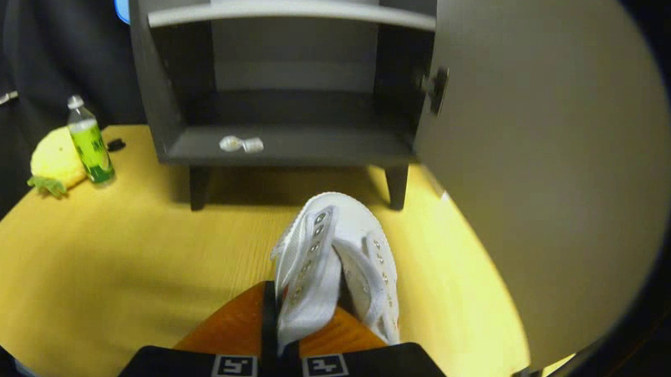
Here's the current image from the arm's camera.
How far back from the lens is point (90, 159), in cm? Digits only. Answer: 33.1
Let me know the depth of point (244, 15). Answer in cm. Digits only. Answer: 21.2
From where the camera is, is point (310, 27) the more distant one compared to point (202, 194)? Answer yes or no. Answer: Yes.
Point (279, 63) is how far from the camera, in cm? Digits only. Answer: 48.8
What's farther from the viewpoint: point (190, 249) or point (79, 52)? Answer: point (79, 52)
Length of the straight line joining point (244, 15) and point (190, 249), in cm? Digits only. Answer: 33.4
